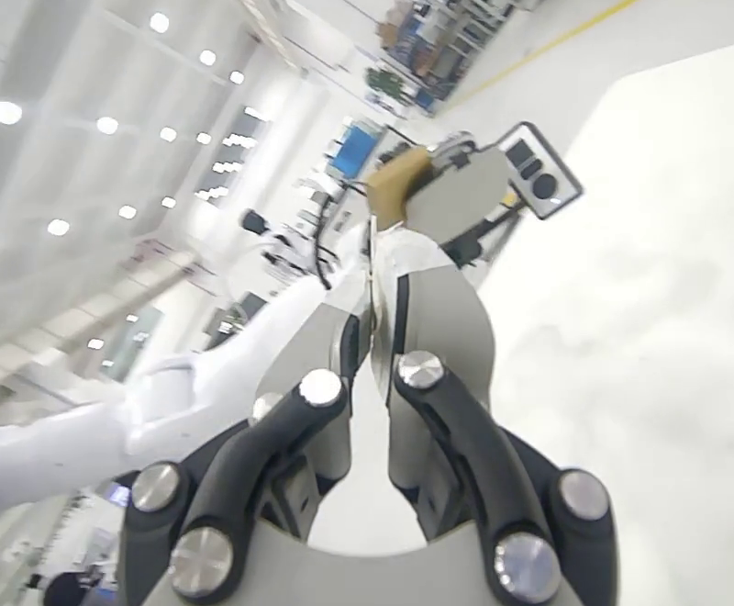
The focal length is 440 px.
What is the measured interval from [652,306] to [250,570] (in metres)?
0.416

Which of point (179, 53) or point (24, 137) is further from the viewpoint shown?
point (179, 53)

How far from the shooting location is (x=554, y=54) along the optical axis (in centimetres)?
330.9

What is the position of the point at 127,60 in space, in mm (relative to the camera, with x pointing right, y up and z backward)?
(-2476, 2513, -4152)

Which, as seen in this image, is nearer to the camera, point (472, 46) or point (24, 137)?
point (24, 137)

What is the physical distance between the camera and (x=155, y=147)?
5413 mm

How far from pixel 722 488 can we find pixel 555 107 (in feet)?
9.862

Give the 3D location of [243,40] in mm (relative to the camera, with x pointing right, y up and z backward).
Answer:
(-1764, 3764, -5877)

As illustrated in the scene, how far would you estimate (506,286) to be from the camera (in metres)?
0.638

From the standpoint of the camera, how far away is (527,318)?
551 mm

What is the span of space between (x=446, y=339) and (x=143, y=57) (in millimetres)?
5559

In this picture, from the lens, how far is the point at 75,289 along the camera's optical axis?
5.495 meters

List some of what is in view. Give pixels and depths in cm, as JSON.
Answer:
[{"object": "lock", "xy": [400, 182], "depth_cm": 20.5}]

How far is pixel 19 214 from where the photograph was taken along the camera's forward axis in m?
4.001

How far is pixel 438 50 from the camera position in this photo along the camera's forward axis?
5.615 metres

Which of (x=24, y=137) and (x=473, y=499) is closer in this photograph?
(x=473, y=499)

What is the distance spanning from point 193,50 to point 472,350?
6.279m

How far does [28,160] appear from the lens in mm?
3746
